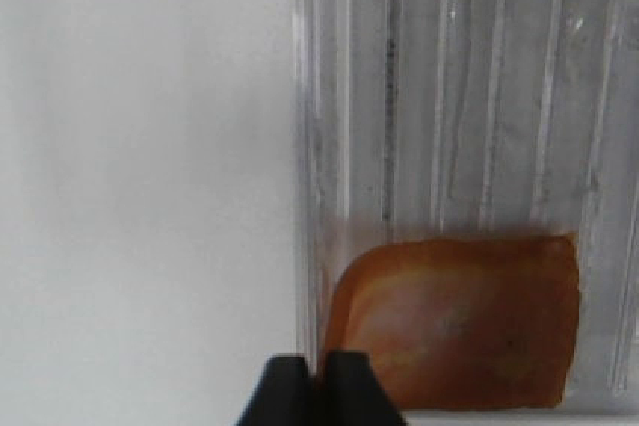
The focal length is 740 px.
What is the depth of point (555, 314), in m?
0.17
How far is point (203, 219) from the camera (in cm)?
16.8
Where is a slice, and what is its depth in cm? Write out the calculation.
Location: (461, 324)
Endpoints: (328, 322), (576, 322)
Apparent size = 576 - 328 = 248 px
Real size ≈ 5.5 cm
Distance = focal length · real size / apparent size = 740 · 5.5 / 248 = 16.4 cm
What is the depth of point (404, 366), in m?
0.17
